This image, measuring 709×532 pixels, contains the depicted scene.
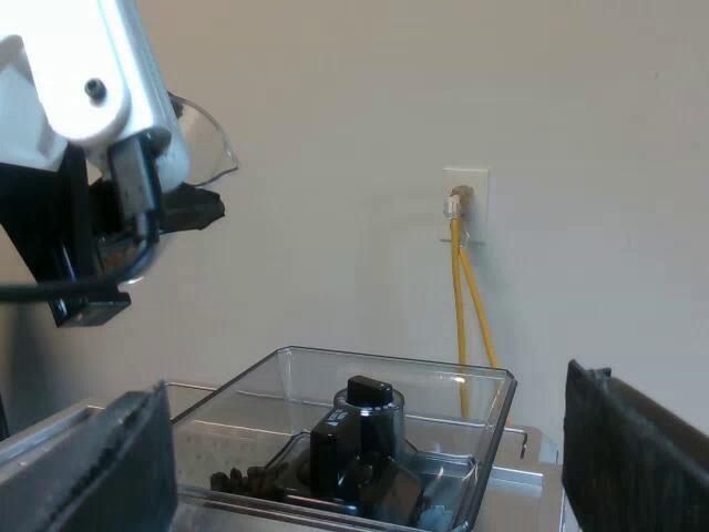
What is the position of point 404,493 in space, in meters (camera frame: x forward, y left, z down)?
(0.308, -0.018, 0.098)

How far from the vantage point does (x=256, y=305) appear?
130.3 cm

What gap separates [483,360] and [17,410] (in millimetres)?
1083

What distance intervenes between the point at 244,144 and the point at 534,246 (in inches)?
21.67

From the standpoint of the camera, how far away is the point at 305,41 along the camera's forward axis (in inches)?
45.97

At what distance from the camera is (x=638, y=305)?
1094 mm

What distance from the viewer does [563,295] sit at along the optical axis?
1126 mm

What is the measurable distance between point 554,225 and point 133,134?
994mm

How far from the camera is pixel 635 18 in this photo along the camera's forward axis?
3.317 ft

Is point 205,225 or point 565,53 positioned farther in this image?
point 565,53

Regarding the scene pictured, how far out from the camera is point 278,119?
1212mm

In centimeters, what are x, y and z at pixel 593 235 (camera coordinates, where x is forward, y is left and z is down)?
(109.5, -36.9, -6.9)

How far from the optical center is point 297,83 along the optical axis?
3.898 ft

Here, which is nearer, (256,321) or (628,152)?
(628,152)

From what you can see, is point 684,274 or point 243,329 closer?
point 684,274

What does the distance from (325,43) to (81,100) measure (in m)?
1.031

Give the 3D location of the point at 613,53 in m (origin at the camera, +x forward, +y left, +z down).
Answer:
(1.031, -0.376, -0.339)

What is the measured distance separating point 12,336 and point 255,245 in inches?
25.48

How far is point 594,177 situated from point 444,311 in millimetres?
331

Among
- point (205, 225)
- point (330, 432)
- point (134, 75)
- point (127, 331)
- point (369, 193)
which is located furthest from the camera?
point (127, 331)

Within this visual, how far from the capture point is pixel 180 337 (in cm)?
137.3

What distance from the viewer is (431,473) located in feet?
1.137

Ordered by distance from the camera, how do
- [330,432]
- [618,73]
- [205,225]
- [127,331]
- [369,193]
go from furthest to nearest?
[127,331] → [369,193] → [618,73] → [205,225] → [330,432]
